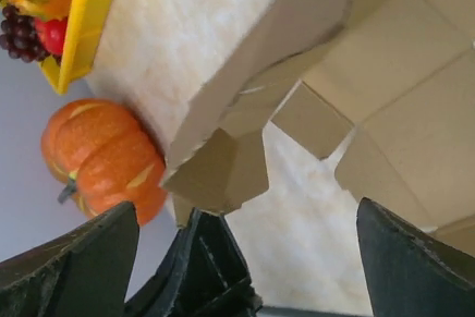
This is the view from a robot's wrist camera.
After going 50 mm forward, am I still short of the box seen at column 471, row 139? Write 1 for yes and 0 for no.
1
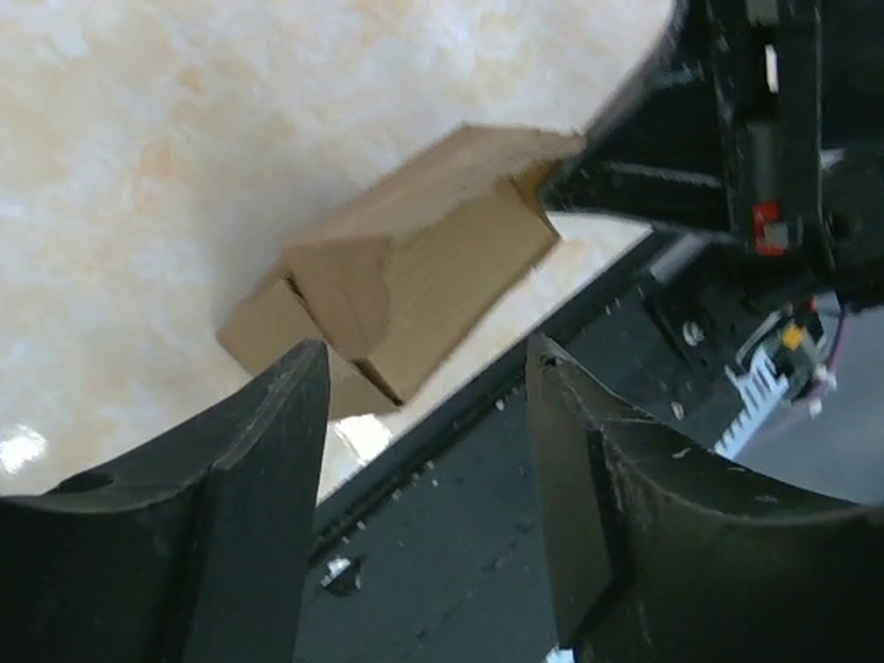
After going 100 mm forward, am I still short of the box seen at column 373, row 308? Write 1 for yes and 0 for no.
0
